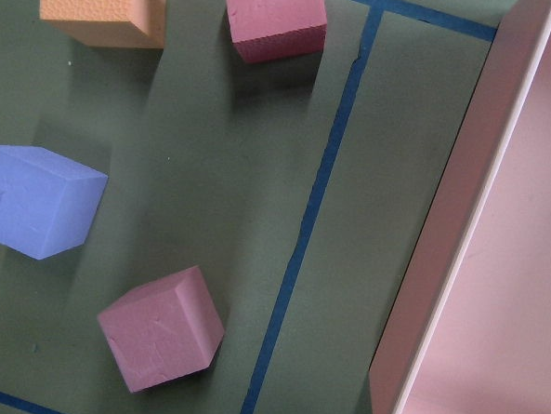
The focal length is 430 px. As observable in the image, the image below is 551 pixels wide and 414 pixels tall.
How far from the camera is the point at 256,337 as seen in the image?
34.5 cm

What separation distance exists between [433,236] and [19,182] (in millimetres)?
277

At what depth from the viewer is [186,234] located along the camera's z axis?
1.120ft

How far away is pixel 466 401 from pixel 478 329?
5.9 cm

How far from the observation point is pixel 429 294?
0.820 feet

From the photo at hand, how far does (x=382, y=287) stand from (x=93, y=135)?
25.5 centimetres

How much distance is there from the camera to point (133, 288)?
349 mm

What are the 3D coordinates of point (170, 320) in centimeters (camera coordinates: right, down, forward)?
(-7.0, 7.6, 28.9)

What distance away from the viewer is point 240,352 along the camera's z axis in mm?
348

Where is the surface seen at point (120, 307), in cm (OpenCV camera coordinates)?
(-10.4, 6.8, 29.1)

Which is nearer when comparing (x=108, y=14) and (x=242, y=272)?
(x=108, y=14)

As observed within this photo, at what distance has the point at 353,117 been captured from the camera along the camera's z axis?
32.1 centimetres

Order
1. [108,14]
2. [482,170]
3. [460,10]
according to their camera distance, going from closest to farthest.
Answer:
[482,170] → [108,14] → [460,10]

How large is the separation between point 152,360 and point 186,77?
0.206 meters

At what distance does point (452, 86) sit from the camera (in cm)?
31.3

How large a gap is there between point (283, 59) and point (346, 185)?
0.346ft

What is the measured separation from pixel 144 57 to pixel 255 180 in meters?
0.126

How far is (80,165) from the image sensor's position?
338 mm

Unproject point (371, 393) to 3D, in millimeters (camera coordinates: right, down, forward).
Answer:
(76, 149, 341)

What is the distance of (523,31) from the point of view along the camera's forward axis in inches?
9.50

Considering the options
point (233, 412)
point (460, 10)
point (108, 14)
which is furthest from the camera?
point (233, 412)

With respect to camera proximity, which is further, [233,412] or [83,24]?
[233,412]

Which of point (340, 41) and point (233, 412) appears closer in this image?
point (340, 41)
